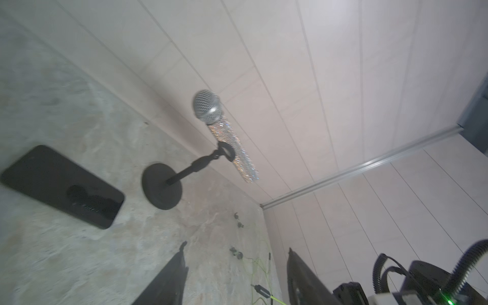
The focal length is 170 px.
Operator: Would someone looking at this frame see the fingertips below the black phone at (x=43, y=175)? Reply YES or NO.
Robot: YES.
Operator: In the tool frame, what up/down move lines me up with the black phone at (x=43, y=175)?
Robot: It's 42 mm down.
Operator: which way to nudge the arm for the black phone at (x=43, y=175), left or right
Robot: The answer is left.
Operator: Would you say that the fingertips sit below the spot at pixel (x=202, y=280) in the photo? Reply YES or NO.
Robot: NO.
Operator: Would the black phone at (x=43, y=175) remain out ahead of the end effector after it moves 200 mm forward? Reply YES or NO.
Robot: NO.
